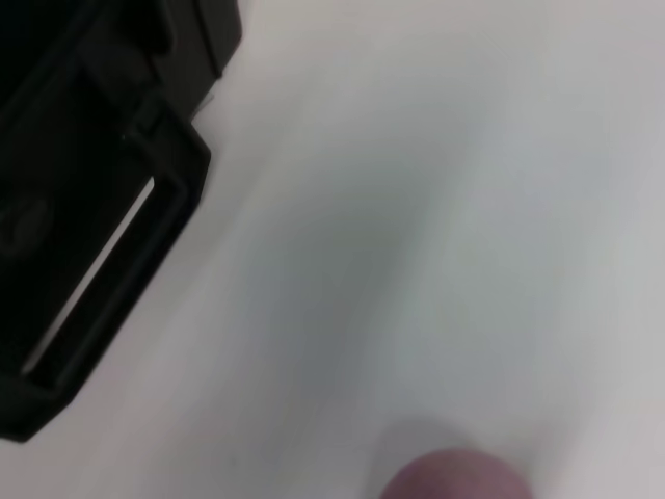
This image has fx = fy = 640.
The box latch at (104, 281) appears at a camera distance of 235 mm.
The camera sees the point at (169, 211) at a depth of 242 mm.
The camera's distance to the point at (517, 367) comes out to 249 mm.
